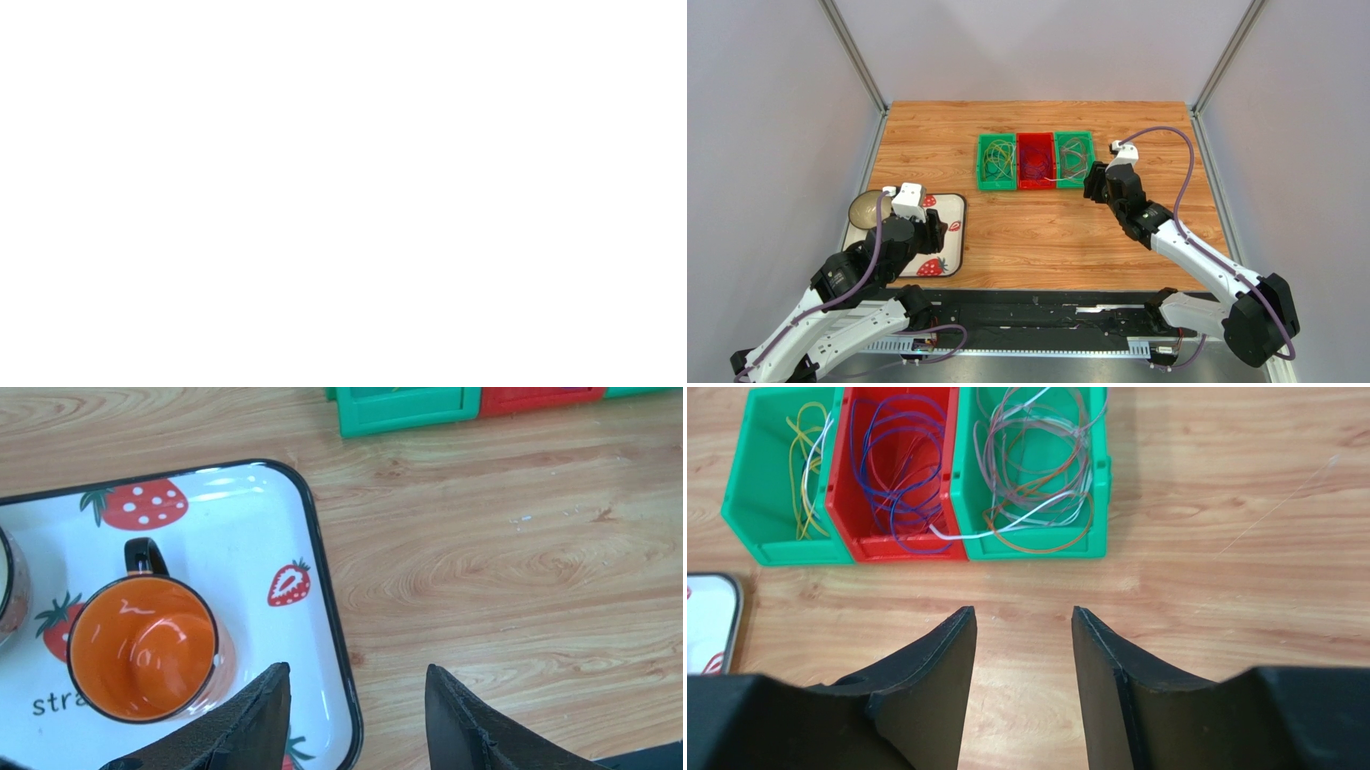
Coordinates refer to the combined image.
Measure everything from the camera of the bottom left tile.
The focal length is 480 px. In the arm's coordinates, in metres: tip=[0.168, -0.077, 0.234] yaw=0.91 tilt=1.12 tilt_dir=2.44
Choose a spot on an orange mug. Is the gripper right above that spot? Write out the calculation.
Orange mug: at (142, 649)
Going straight down, the gripper lands at: (333, 711)
Offset right in the picture: about -0.142 m
Offset up in the picture: about 0.041 m
Picture right, in the arm's axes = (cos(yaw), sin(yaw)) = (cos(0.91), sin(0.91)) = (0.614, 0.790)
Picture up, in the arm's axes = (-sin(yaw), cos(yaw)) = (-0.790, 0.614)
Move = offset right * picture right + offset up * picture up = -0.142 * (0.614, 0.790) + 0.041 * (-0.790, 0.614) = (-0.120, -0.087) m
Target = tip + move = (0.168, -0.077) + (-0.120, -0.087) = (0.048, -0.164) m
Length of the move = sqrt((-0.120)^2 + (-0.087)^2) = 0.148 m
Lined up (within 0.02 m)? 0.148 >= 0.02, so no
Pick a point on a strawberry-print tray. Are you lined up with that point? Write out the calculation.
Strawberry-print tray: at (246, 546)
Going straight down, the gripper lands at: (333, 711)
Offset right in the picture: about -0.073 m
Offset up in the picture: about 0.130 m
Picture right, in the arm's axes = (cos(yaw), sin(yaw)) = (cos(0.91), sin(0.91)) = (0.614, 0.790)
Picture up, in the arm's axes = (-sin(yaw), cos(yaw)) = (-0.790, 0.614)
Move = offset right * picture right + offset up * picture up = -0.073 * (0.614, 0.790) + 0.130 * (-0.790, 0.614) = (-0.148, 0.022) m
Target = tip + move = (0.168, -0.077) + (-0.148, 0.022) = (0.020, -0.055) m
Length of the move = sqrt((-0.148)^2 + 0.022^2) = 0.150 m
Lined up (within 0.02 m)? 0.150 >= 0.02, so no
